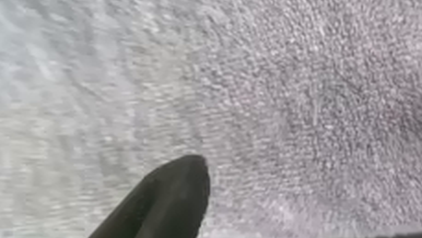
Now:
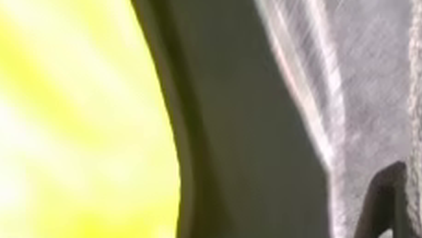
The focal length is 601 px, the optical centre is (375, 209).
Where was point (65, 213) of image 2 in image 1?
out of view
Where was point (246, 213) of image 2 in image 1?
out of view
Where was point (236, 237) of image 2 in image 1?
out of view
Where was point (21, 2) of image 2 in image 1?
out of view
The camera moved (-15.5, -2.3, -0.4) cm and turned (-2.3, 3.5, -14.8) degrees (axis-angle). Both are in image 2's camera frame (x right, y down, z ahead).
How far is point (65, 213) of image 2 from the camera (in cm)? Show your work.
Same point in image 1: out of view, so can't triangulate
Estimated depth ≈ 33.6 cm
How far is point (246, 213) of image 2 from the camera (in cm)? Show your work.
Same point in image 1: out of view, so can't triangulate
Estimated depth ≈ 29.6 cm
